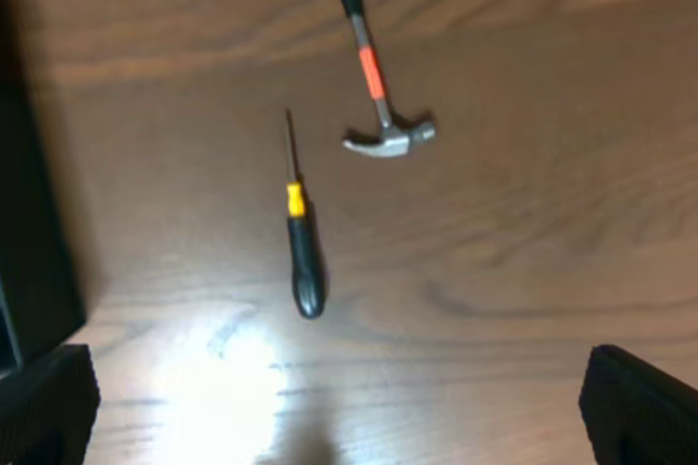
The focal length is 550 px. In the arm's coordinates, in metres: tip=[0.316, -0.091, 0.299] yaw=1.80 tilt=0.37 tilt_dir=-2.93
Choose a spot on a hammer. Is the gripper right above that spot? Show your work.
Hammer: pixel (397, 139)
Spot straight below the gripper: (333, 211)
Error right in the image: about 0.045 m
Error up in the image: about 0.053 m
Image right, in the arm's axes = (cos(yaw), sin(yaw)) = (cos(1.80), sin(1.80)) = (-0.227, 0.974)
Image up, in the arm's axes = (-sin(yaw), cos(yaw)) = (-0.974, -0.227)
Move = error right * image right + error up * image up = 0.045 * (-0.227, 0.974) + 0.053 * (-0.974, -0.227) = (-0.062, 0.032) m
Goal = tip + move = (0.316, -0.091) + (-0.062, 0.032) = (0.254, -0.059) m
Distance to move = sqrt((-0.062)^2 + 0.032^2) = 0.070 m
Lined up (within 0.02 m)? 0.070 >= 0.02, so no
